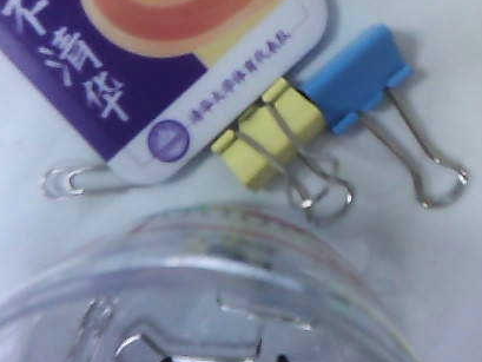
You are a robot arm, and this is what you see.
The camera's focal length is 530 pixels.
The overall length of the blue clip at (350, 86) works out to twenty-five millimetres.
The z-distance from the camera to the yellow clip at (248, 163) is one hundred thirty-four millimetres.
